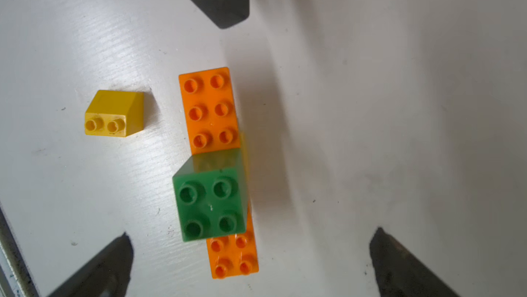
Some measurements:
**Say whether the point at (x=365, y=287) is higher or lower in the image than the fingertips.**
Lower

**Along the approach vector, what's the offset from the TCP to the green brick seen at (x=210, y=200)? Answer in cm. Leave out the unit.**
2.7

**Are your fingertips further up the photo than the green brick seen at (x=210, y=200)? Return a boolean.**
False

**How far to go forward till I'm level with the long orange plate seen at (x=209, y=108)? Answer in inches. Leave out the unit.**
3.0

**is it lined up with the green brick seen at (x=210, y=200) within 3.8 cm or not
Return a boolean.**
True

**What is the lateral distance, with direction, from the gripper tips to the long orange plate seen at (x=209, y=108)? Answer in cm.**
left 2.4

